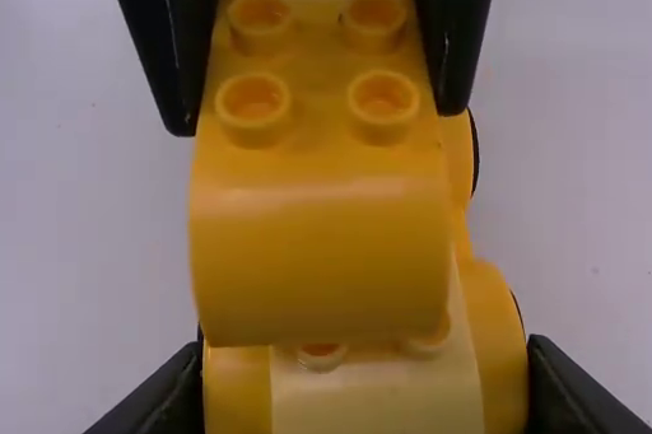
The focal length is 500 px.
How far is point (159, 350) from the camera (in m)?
0.11
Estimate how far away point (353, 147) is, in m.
0.06
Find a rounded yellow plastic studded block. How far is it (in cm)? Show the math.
Pixel: (321, 187)
Edges: (192, 169), (445, 169)
Apparent size = 445 - 192 = 253 px
Real size ≈ 3.1 cm
Depth = focal length × real size / apparent size = 500 × 3.1 / 253 = 6.1 cm
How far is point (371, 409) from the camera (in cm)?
7.1
